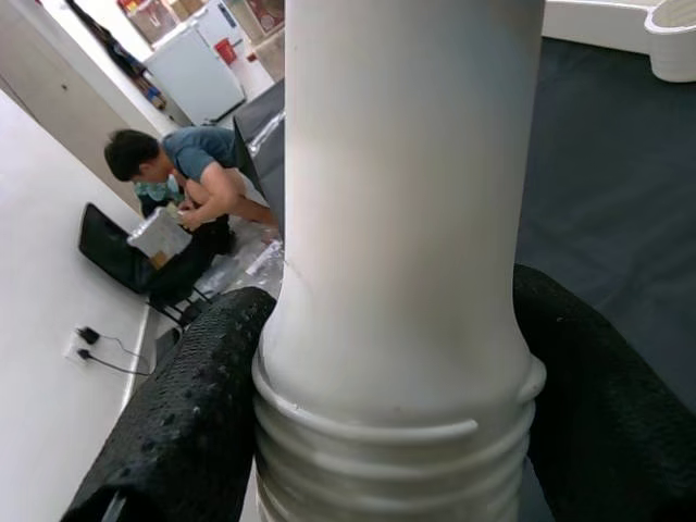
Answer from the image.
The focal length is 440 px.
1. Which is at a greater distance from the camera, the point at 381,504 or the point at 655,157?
The more distant is the point at 655,157.
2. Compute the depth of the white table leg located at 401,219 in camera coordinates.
5.7 centimetres, roughly.
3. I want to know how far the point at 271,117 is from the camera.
Maybe 65.2 centimetres.
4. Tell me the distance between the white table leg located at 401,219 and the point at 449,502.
The distance is about 4.0 centimetres.
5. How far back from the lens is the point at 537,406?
I'd say 7.2 centimetres.
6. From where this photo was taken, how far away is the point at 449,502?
Somewhere near 6.2 centimetres.
